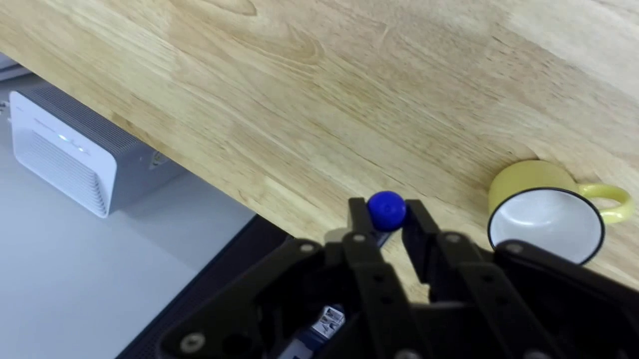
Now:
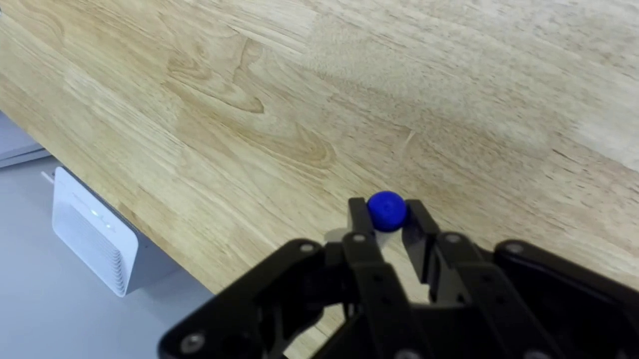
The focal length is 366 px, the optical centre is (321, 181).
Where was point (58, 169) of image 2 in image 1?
[12, 95]
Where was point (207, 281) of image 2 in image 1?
[208, 177]
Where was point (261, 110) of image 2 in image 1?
[254, 13]
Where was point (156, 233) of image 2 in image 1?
[154, 138]
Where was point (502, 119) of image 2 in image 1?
[457, 13]
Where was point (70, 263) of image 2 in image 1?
[42, 189]
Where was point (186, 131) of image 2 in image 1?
[179, 37]
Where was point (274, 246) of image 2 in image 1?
[270, 137]
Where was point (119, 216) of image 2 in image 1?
[94, 136]
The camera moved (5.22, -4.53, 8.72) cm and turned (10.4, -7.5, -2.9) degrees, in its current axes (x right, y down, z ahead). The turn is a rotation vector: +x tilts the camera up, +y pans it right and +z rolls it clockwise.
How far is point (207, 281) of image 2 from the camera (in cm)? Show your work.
Same point in image 1: (208, 177)
Lens distortion: small
With the camera's turn undone = (208, 177) rotated by (-10.4, 7.5, 2.9) degrees = (256, 239)
Shift in x = 256 − 207 = 49 px
Pixels from centre = 256 − 321 = -65 px
Depth = (focal length × move right − pixels from centre × move ahead) / shift = (366 × 5.22 − (-65) × 8.72) / 49 = (1910.52 − (-566.8)) / 49 = 2477.32 / 49 = 50.6 cm
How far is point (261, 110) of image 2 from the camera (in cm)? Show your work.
Same point in image 1: (254, 13)
Lens distortion: small
With the camera's turn undone = (254, 13) rotated by (-10.4, 7.5, 2.9) degrees = (312, 88)
Shift in x = 312 − 261 = 51 px
Pixels from centre = 312 − 321 = -9 px
Depth = (focal length × move right − pixels from centre × move ahead) / shift = (366 × 5.22 − (-9) × 8.72) / 51 = (1910.52 − (-78.48)) / 51 = 1989 / 51 = 39.0 cm
